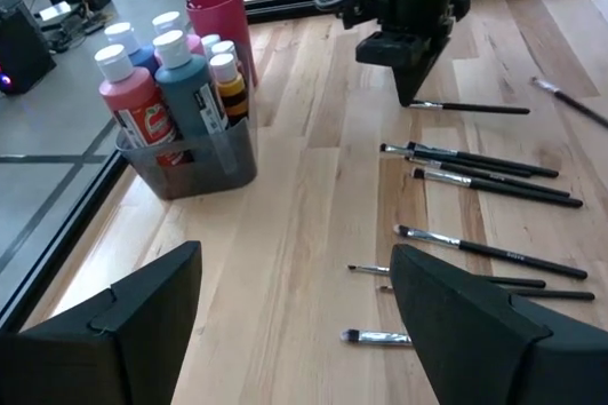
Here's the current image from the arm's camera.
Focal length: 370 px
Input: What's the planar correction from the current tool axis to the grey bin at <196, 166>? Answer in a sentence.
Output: To line the gripper up with the grey bin at <196, 166> in its own frame, it should move 8.2 cm left and 4.1 cm down.
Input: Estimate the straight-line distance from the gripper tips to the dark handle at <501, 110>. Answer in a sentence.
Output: From the end effector fingertips to the dark handle at <501, 110> it is 40.0 cm.
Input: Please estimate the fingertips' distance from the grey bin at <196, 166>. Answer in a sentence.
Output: The distance from the fingertips to the grey bin at <196, 166> is 29.3 cm.
